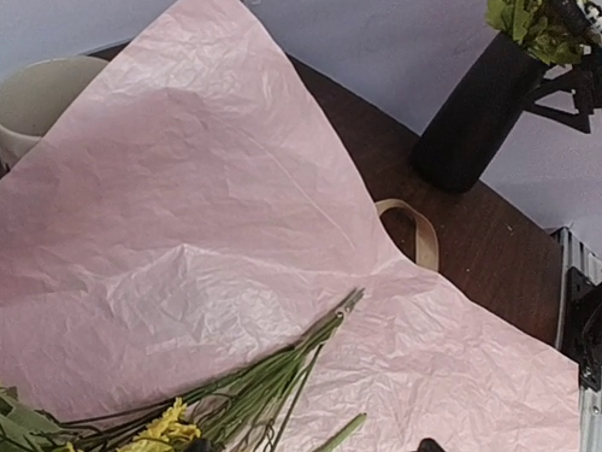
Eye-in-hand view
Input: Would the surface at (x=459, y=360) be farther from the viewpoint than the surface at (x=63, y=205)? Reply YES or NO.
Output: YES
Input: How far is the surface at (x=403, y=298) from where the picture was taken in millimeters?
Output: From where the picture was taken, the surface at (x=403, y=298) is about 358mm away.
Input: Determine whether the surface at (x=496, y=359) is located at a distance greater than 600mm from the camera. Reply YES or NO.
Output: NO
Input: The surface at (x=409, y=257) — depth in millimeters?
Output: Seen from the camera, the surface at (x=409, y=257) lies at a depth of 406mm.
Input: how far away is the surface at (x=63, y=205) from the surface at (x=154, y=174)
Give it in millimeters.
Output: The surface at (x=154, y=174) and the surface at (x=63, y=205) sit about 58mm from each other.
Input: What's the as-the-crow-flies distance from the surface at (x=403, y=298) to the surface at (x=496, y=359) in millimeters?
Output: The surface at (x=403, y=298) and the surface at (x=496, y=359) sit about 114mm from each other.
